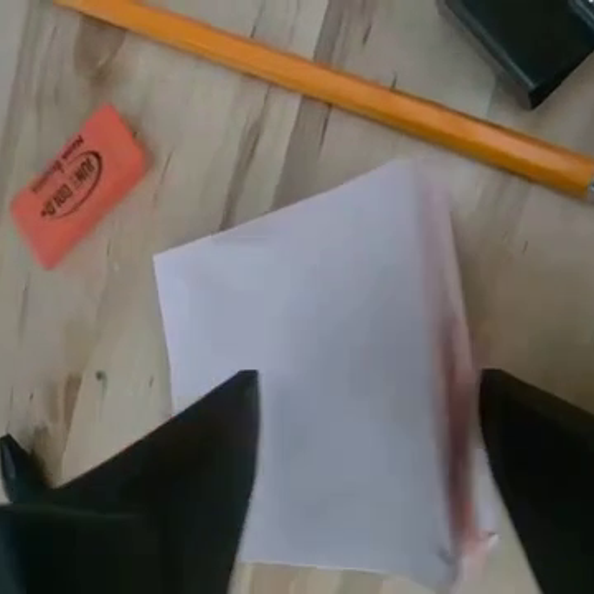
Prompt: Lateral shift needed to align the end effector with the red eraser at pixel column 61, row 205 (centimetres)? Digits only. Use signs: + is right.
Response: -8.4

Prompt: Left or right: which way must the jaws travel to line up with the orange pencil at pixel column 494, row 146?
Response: right

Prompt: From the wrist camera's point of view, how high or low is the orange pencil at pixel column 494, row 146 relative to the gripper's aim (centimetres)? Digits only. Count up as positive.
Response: 4.6

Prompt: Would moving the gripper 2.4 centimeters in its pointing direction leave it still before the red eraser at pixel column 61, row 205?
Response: Yes

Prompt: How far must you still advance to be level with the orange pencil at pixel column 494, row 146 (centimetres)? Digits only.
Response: 2.0

